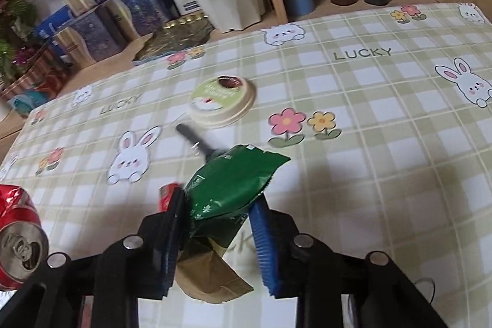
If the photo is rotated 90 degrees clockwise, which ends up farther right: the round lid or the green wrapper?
The round lid
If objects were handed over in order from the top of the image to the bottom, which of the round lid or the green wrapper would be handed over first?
The round lid
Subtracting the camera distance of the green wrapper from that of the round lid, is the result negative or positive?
Positive
